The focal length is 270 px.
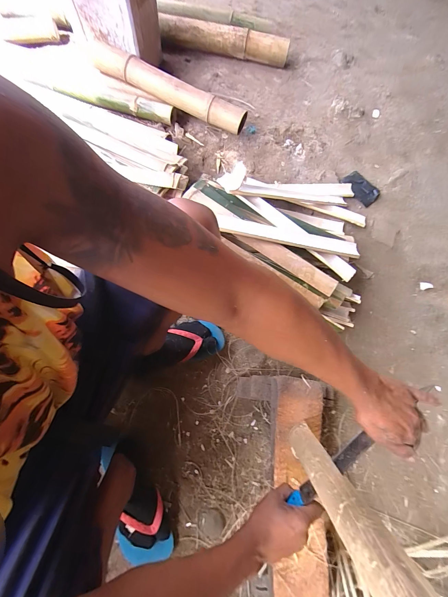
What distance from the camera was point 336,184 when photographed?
0.934 m

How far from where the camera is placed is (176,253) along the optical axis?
204mm

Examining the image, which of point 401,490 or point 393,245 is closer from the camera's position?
point 401,490

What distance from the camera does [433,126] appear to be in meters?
1.123

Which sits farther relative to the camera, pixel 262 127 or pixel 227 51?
pixel 227 51

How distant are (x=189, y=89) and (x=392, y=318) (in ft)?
3.272

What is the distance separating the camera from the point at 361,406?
1.195 feet

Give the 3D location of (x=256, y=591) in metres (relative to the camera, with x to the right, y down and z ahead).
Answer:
(0.067, 0.605, 0.555)

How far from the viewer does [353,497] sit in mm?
365

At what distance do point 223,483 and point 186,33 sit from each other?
66.27 inches

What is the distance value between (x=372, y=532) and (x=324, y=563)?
12.37 inches

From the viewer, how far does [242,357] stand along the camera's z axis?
73.3cm

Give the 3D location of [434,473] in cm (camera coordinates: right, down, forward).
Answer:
(53.7, 44.7, 68.6)

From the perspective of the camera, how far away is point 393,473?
68.1cm

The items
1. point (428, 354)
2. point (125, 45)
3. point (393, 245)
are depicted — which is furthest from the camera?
point (125, 45)

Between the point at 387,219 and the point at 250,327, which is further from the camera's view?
the point at 387,219

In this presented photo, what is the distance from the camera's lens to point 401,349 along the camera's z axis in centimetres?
78.5

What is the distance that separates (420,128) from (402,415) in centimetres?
126.9

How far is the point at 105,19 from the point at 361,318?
1307mm

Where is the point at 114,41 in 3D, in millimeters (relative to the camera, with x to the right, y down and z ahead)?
(-394, -921, 967)

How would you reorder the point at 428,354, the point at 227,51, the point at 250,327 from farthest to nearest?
the point at 227,51 > the point at 428,354 > the point at 250,327

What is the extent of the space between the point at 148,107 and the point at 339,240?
0.834m

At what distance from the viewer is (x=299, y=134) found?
3.393ft
